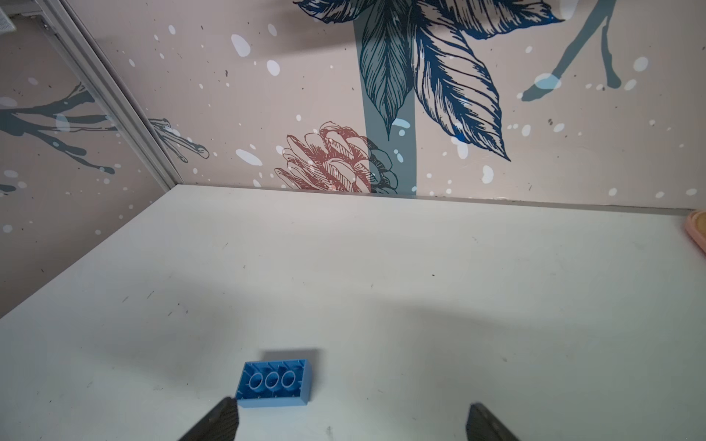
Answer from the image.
Q1. Under 50cm from the camera, the surface at (109, 398)?
a: No b: Yes
A1. b

Q2. Under 17cm from the camera, the surface at (133, 322)?
a: No b: Yes
A2. a

Q3. Under 19cm from the camera, the surface at (253, 201)?
a: No b: Yes
A3. a

Q4. Under 20cm from the camera, the surface at (352, 146)?
a: Yes b: No
A4. b

Q5. Under 23cm from the camera, the surface at (325, 97)?
a: No b: Yes
A5. a

Q6. Under 20cm from the camera, the surface at (487, 263)?
a: No b: Yes
A6. a

Q7. Please verify whether the lens is less than 53cm from the surface at (559, 360).
a: No b: Yes
A7. b

